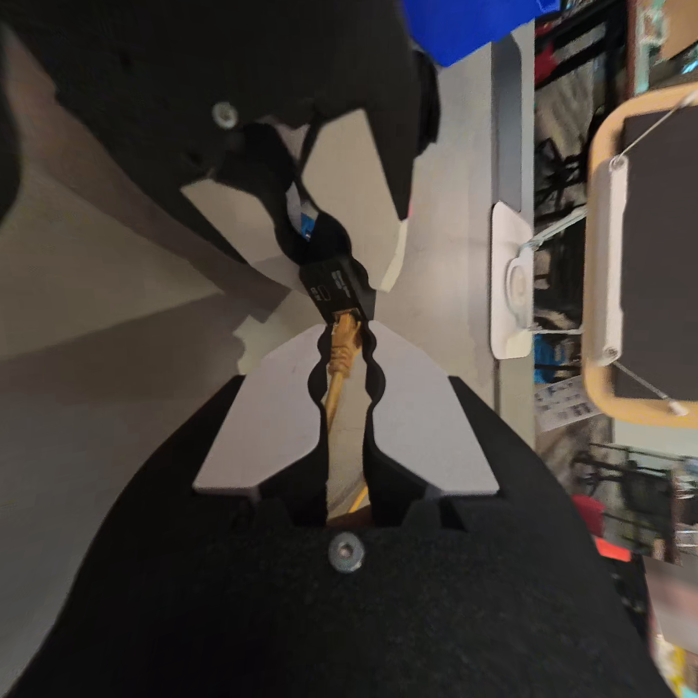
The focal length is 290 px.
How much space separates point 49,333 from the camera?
123 mm

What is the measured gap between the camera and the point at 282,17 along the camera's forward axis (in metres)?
0.06

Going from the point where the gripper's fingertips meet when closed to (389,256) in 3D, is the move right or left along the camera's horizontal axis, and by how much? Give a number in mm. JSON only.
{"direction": "right", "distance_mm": 18}

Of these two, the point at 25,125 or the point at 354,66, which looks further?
the point at 25,125

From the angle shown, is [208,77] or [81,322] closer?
[208,77]

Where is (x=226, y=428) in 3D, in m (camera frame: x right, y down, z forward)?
(-0.032, 0.021, 0.076)

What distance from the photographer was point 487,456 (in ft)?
0.23

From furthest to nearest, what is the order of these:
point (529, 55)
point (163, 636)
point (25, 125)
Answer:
1. point (529, 55)
2. point (25, 125)
3. point (163, 636)

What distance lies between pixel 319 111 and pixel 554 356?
2.38 metres

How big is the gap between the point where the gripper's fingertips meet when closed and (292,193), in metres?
0.08

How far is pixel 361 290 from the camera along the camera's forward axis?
138mm

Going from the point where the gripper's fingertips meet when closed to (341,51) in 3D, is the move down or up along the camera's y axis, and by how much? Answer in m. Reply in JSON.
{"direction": "up", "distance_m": 0.059}

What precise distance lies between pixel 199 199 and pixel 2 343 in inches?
3.82

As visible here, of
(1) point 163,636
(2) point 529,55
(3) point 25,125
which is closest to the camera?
(1) point 163,636

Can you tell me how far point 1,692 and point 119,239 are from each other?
191 millimetres

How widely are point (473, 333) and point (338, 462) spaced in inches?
10.05

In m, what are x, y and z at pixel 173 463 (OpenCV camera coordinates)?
(-0.040, 0.026, 0.067)

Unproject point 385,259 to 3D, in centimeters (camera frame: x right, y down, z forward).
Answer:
(1.6, -3.9, 12.7)

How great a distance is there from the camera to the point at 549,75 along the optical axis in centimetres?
202.3

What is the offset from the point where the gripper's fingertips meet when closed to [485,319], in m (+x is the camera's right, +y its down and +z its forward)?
(0.190, -0.031, 0.263)

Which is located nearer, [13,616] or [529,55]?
[13,616]

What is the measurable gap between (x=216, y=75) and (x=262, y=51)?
0.043 ft

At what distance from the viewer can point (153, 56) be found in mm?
68

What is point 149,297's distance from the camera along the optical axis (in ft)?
0.48

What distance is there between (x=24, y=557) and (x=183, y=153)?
0.556 feet

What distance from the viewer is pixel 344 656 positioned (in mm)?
39

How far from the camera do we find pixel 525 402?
517mm
